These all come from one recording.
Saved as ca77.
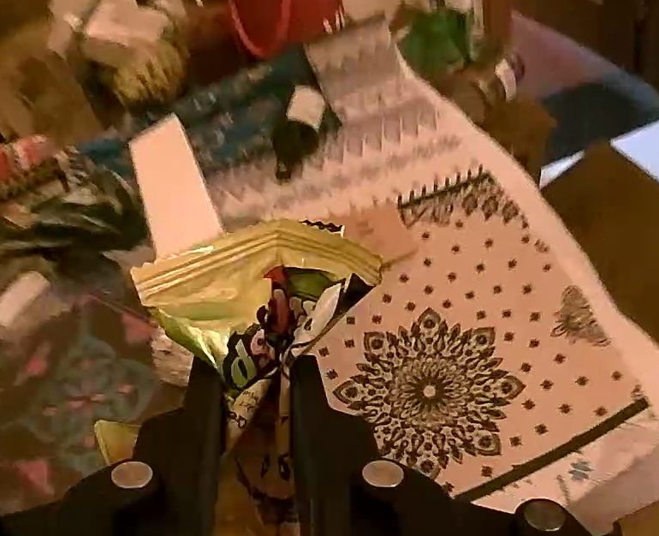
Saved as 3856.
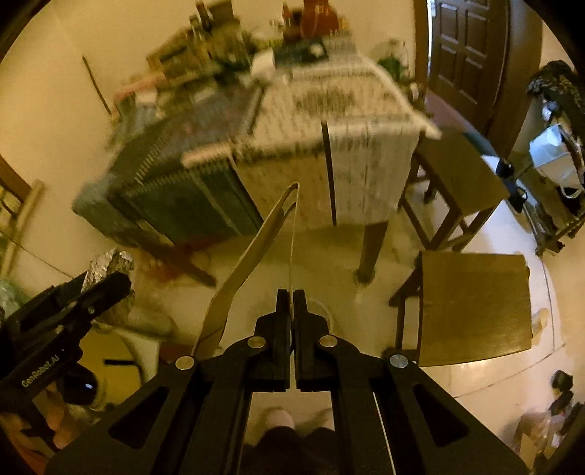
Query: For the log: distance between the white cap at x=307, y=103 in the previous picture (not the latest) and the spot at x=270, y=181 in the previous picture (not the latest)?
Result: 0.075 m
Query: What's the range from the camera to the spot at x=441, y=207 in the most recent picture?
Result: 0.933 m
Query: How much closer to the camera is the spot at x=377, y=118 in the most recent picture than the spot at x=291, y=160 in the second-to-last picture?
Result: 0.177 m
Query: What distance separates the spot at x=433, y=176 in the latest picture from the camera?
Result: 0.535 m
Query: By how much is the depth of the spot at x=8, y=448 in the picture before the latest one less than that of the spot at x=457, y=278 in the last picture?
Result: 0.068 m
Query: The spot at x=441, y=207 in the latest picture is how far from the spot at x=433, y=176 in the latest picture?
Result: 0.532 m
